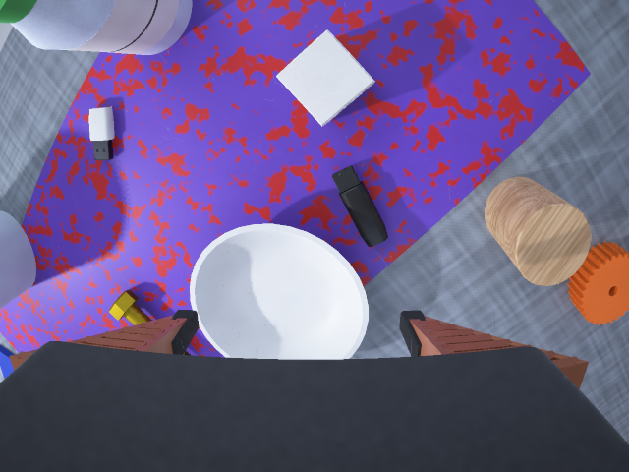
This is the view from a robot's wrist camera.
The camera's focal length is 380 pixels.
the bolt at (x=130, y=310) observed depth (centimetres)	22
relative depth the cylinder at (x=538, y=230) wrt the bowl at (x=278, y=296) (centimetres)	-8
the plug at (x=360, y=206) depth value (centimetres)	18
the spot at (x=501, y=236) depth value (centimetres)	16
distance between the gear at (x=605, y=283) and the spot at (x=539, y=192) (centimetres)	8
